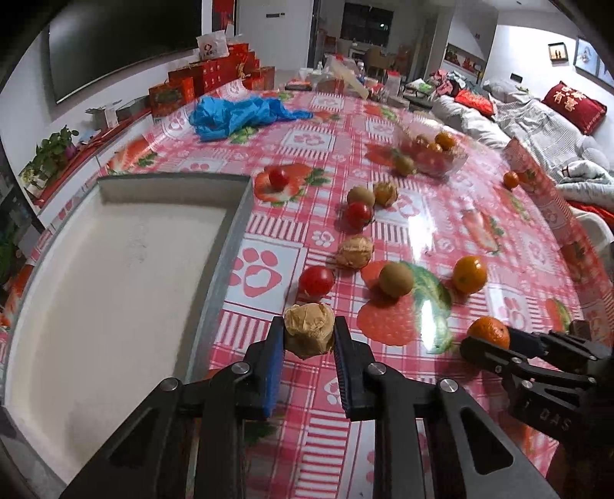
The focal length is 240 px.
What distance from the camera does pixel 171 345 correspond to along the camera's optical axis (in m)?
0.14

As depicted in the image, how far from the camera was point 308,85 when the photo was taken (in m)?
0.72

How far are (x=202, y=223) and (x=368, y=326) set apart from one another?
0.556ft

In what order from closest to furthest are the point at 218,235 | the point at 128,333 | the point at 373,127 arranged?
the point at 128,333 → the point at 218,235 → the point at 373,127

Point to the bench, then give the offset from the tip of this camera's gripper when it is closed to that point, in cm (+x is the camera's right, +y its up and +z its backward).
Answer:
(442, 230), offset (14.8, 7.0, -10.1)

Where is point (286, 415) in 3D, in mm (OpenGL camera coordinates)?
(-14, -93, -122)

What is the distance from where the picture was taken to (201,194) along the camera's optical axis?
0.689 feet

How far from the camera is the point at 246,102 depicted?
0.34 metres

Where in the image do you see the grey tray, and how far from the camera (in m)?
[127,268], 0.165 m

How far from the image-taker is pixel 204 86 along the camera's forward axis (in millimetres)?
1362

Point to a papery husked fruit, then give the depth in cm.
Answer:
(309,330), 10.5 cm

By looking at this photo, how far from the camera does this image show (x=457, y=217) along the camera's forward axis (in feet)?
0.82

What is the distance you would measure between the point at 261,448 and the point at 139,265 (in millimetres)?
173

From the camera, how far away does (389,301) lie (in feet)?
0.57

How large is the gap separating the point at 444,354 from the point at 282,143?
1.067ft

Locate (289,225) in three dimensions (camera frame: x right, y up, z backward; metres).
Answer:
(-0.017, 0.034, -0.215)

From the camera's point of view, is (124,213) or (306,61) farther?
(306,61)

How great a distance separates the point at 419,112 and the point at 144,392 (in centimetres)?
86.7

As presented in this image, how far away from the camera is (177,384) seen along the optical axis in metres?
0.07

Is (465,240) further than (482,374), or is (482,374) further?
(465,240)
